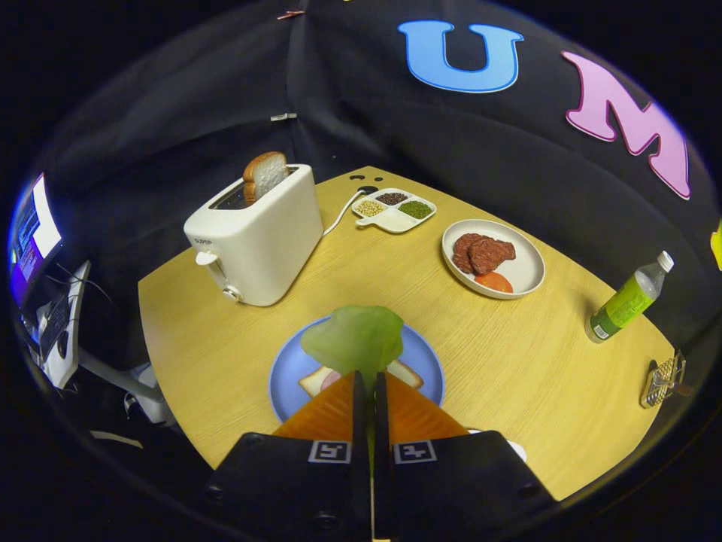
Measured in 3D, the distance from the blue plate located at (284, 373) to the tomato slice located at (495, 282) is 35.0 cm.
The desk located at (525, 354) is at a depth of 27.5 cm.
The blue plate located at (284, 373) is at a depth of 25.8 cm.
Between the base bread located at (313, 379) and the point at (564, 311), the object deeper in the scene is the point at (564, 311).
